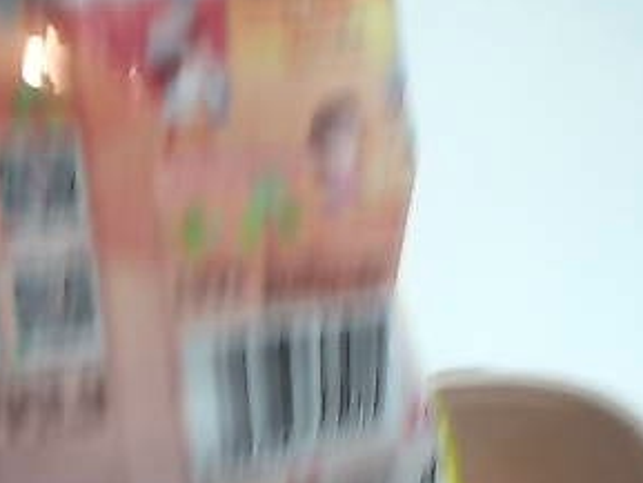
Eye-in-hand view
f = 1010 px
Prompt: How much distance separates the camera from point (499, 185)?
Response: Its depth is about 0.400 metres.

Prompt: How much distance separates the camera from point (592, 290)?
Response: Its depth is about 0.368 metres.

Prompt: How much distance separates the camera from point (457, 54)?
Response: Its depth is about 0.448 metres.

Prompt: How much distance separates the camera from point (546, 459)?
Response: Its depth is about 0.296 metres.

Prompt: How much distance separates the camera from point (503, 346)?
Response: Its depth is about 0.357 metres.

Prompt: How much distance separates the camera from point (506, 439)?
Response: Its depth is about 0.298 metres.

